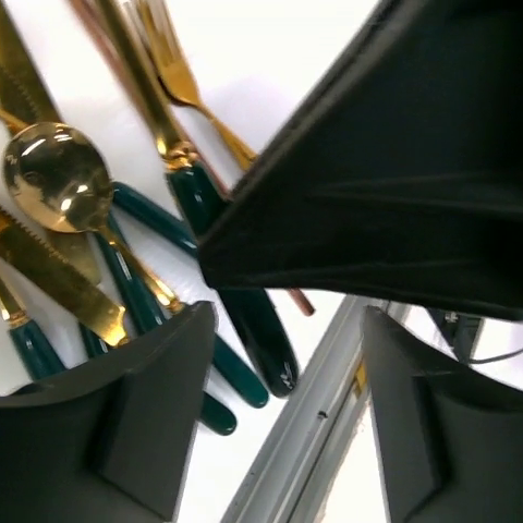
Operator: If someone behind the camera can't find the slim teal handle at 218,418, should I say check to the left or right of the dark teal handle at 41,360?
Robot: right
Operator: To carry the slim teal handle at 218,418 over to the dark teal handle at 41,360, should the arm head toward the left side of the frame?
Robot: yes
